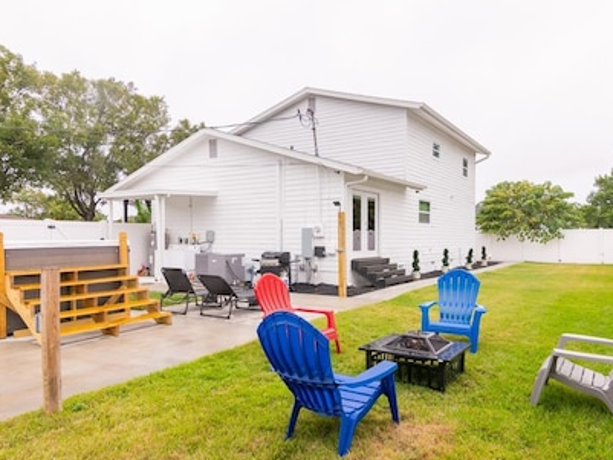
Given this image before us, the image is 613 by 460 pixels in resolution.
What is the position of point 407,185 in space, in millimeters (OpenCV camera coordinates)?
(3327, -1433, 13892)

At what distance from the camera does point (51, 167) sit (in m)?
24.2

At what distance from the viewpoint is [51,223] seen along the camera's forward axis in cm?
1473

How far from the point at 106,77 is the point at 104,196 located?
15.5 meters

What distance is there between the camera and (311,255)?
12262mm

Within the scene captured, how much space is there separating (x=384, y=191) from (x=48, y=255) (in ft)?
30.7

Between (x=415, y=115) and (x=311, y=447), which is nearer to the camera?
(x=311, y=447)

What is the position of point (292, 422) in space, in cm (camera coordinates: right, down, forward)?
(-10, 150, 331)

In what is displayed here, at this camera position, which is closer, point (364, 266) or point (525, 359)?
point (525, 359)

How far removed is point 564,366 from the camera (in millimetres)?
3909

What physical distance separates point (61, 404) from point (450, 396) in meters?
3.62

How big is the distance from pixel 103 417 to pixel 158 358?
6.05 feet

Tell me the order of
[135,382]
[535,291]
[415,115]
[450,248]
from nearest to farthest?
[135,382]
[535,291]
[415,115]
[450,248]

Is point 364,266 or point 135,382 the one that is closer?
point 135,382

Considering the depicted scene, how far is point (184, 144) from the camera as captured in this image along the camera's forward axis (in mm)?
14827

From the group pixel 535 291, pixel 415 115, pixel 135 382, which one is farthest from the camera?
pixel 415 115

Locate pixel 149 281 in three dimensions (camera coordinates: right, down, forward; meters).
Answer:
(-4.94, 1.67, 13.94)

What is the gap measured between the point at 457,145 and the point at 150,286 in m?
13.9

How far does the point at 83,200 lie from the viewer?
28.7 m

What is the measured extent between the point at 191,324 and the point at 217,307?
4.92 ft

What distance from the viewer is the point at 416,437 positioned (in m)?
3.24

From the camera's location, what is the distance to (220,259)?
36.8 feet

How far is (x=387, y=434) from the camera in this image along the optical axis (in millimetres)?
3338
